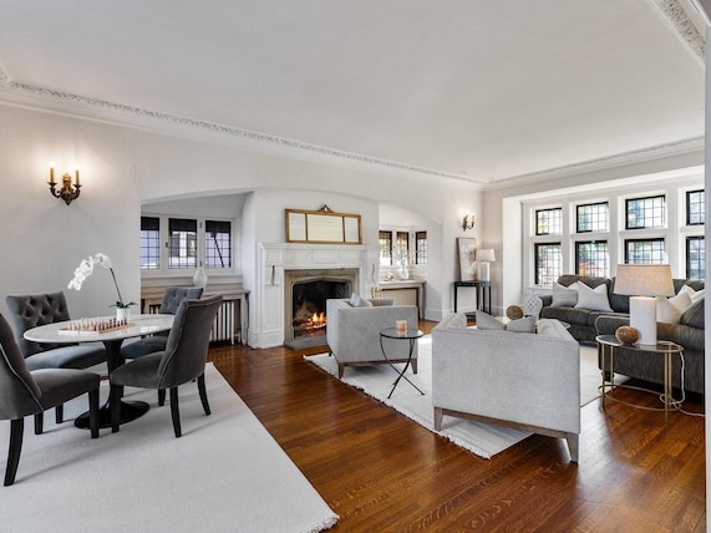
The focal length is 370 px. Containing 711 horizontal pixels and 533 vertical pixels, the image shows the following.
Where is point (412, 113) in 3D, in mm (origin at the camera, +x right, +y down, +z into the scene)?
(610, -1641, 4006)

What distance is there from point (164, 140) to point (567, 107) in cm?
440

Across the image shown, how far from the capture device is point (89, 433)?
101 inches

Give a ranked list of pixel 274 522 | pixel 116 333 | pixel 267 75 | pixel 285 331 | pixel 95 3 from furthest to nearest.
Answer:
pixel 285 331
pixel 267 75
pixel 116 333
pixel 95 3
pixel 274 522

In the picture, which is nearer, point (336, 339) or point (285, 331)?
point (336, 339)

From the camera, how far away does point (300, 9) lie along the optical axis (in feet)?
7.57

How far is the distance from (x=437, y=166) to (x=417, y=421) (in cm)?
451

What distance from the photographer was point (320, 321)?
620 centimetres

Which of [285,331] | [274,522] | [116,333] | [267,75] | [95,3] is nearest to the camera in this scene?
[274,522]

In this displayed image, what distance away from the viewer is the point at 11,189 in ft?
11.1

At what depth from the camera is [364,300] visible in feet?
14.0

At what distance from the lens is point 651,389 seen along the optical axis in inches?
141

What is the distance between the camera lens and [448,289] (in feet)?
24.1

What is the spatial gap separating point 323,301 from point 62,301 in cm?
363

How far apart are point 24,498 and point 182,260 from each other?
3.78 meters

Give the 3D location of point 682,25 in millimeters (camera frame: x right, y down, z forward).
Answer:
(2195, -1619, 2576)

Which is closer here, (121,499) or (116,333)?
(121,499)

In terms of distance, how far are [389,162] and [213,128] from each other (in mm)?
2733

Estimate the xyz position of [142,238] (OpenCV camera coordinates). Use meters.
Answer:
(-2.97, -0.39, 5.04)

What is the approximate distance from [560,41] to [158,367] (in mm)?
3694

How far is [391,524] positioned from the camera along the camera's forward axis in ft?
5.81

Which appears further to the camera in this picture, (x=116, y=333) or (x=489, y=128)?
(x=489, y=128)

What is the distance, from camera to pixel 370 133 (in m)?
4.63
